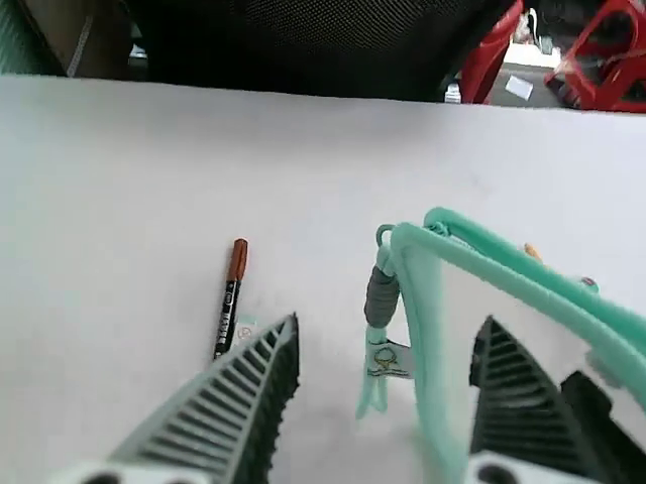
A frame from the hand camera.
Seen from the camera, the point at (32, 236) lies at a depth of 394mm.
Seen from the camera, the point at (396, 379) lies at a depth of 353mm.
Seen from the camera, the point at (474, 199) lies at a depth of 445mm.
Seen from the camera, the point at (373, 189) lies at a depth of 444mm.
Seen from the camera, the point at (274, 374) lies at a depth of 108mm.
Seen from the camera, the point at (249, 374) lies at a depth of 104mm.
